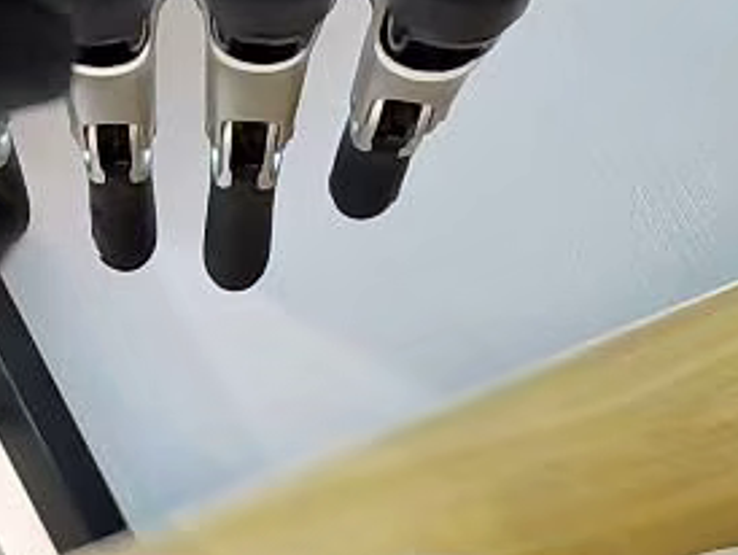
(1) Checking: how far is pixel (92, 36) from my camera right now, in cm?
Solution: The depth is 10.2 cm.
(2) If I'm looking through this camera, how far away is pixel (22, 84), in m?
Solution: It's about 0.053 m away.
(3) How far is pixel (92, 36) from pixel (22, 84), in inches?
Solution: It's about 2.1 in.
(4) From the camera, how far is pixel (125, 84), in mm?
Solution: Approximately 125 mm.
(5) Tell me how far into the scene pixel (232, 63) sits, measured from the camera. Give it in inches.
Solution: It's about 4.9 in away.
